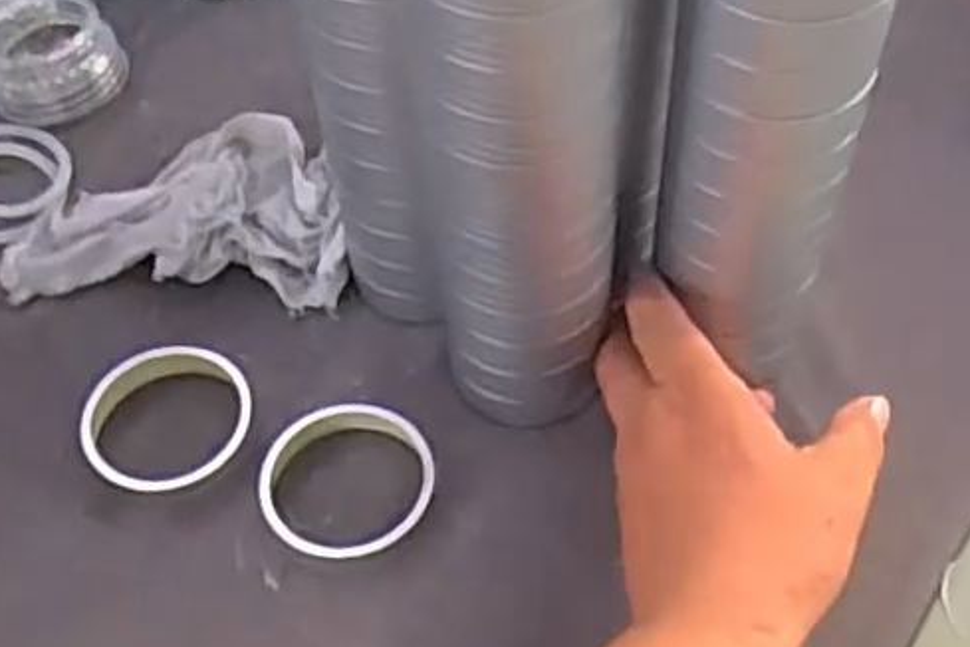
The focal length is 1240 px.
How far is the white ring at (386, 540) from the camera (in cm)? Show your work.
Edge pixels: (256, 484), (436, 484)
Real size ≈ 7.1 cm
Size in the image = 436 − 256 = 180 px
Distance from the camera = focal length × real size ÷ size in the image = 1240 × 7.1 ÷ 180 = 48.9 cm
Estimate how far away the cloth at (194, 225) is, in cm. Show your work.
Edge pixels: (0, 258), (348, 266)
Real size ≈ 15.5 cm
Size in the image = √((348 − 0)² + (266 − 258)²) = 348 px
Distance from the camera = focal length × real size ÷ size in the image = 1240 × 15.5 ÷ 348 = 55.2 cm
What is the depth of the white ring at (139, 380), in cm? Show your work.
Edge pixels: (78, 419), (252, 419)
Real size ≈ 7.1 cm
Size in the image = 252 − 78 = 174 px
Distance from the camera = focal length × real size ÷ size in the image = 1240 × 7.1 ÷ 174 = 50.6 cm
